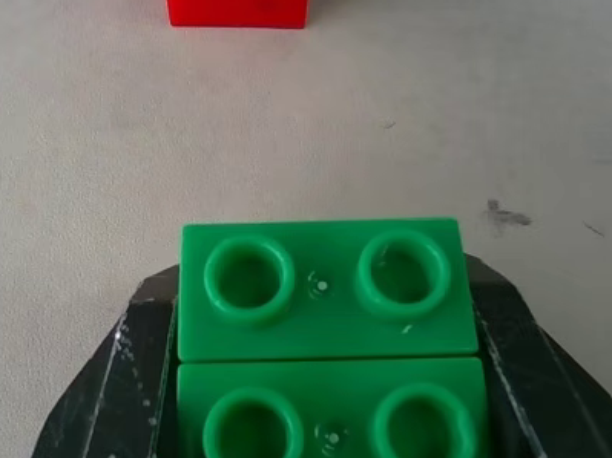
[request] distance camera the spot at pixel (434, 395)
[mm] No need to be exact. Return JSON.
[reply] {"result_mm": 66}
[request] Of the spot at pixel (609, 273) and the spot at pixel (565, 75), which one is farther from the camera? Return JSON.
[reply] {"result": "spot at pixel (565, 75)"}
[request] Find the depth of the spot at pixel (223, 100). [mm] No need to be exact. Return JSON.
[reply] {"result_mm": 126}
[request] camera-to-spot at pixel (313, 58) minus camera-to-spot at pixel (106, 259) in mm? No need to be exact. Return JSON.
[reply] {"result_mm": 24}
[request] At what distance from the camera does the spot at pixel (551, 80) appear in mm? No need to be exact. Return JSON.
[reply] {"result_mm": 136}
